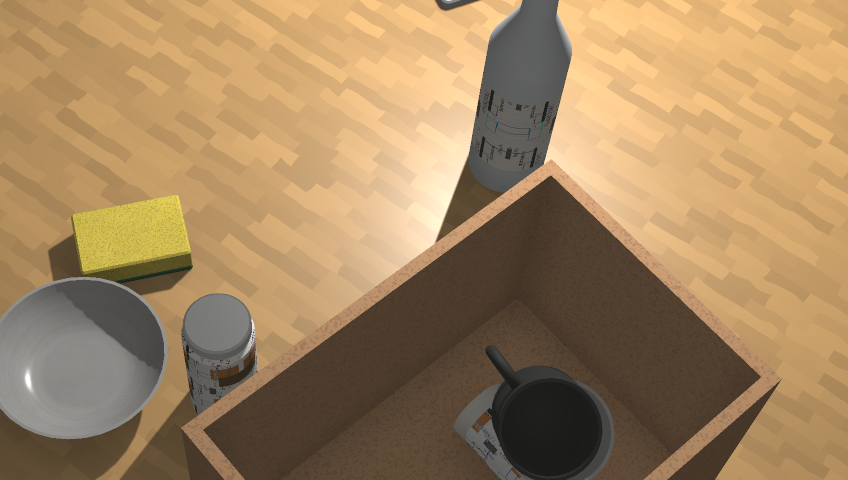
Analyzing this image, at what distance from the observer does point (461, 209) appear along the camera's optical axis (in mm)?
1457

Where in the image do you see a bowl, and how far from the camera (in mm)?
(79, 357), 1343 mm

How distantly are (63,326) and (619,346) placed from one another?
19.94 inches

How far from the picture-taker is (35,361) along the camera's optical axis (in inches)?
52.65

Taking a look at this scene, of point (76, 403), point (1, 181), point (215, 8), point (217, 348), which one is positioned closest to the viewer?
point (217, 348)

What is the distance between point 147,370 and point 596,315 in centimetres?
40.5

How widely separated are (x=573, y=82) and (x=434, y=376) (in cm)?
37.5

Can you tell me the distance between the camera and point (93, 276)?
1363 millimetres

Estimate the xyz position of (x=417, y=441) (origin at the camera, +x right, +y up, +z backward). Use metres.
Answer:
(-0.006, -0.181, -1.327)

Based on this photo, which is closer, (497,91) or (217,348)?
(217,348)

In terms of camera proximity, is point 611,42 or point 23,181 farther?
point 611,42

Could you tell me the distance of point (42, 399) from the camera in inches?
51.95

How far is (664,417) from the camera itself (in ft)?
4.293

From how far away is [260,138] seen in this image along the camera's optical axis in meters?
1.482

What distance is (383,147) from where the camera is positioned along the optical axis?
58.56 inches

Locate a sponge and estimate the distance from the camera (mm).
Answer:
(132, 240), 1375 mm

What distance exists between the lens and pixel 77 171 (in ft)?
4.748

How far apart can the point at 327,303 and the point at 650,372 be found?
12.37 inches

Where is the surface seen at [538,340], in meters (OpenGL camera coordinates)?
(0.108, -0.095, -1.387)
